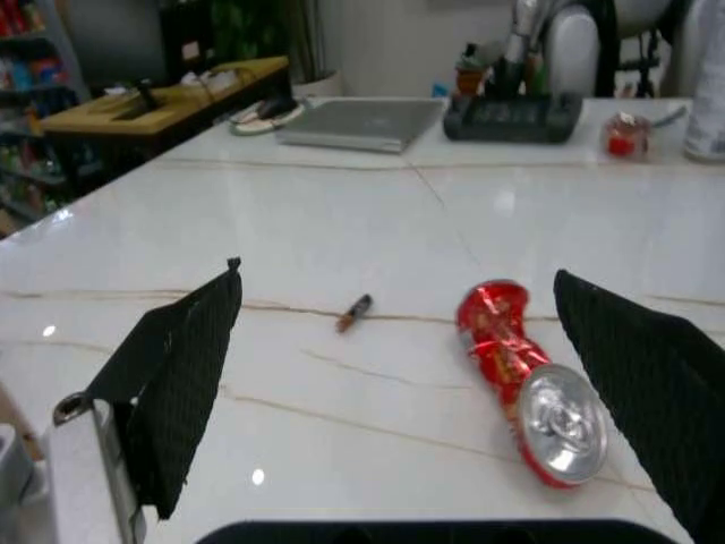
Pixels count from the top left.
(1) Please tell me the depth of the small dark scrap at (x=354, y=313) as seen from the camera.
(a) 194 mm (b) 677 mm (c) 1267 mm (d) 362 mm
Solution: d
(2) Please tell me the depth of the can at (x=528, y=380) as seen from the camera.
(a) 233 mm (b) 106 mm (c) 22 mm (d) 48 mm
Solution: a
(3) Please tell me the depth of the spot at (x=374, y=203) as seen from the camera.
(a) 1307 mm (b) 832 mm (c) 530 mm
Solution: c
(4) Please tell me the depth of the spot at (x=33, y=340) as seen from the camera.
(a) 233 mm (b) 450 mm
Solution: b
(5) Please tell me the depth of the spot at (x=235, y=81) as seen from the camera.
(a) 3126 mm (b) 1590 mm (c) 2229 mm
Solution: b
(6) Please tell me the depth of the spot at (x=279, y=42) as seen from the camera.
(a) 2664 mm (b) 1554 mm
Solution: a
